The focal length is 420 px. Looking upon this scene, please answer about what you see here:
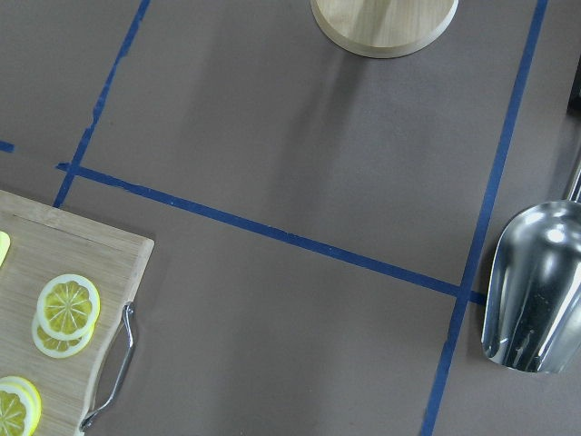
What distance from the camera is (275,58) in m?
0.434

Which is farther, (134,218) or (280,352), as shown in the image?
(134,218)

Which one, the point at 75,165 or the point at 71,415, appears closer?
the point at 71,415

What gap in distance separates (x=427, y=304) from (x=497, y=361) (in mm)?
73

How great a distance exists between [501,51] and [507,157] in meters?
0.110

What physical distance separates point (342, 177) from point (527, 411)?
0.260 metres

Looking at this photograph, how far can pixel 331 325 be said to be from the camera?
38.3 centimetres

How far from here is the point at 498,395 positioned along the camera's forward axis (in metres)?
0.362

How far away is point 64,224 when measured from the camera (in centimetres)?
40.5

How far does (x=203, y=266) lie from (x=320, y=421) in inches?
6.88

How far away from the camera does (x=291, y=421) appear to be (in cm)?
37.1

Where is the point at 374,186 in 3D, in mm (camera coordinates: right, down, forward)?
(79, -29, 402)

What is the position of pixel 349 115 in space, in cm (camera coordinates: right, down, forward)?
(5.8, -10.0, 41.7)

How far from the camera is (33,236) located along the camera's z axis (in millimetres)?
404

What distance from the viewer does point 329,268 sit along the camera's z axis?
1.286ft

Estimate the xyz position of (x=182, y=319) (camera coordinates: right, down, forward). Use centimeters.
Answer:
(-10.3, 9.6, 39.4)

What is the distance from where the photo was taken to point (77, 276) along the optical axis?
38.9 centimetres

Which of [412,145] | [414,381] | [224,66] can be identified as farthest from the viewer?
[224,66]

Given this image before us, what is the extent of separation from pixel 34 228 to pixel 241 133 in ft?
0.725

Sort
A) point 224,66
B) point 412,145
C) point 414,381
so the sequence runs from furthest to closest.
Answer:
point 224,66, point 412,145, point 414,381

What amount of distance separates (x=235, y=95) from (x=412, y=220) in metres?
0.216

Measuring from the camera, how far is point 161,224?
41.2cm

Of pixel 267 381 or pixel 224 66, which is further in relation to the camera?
pixel 224 66
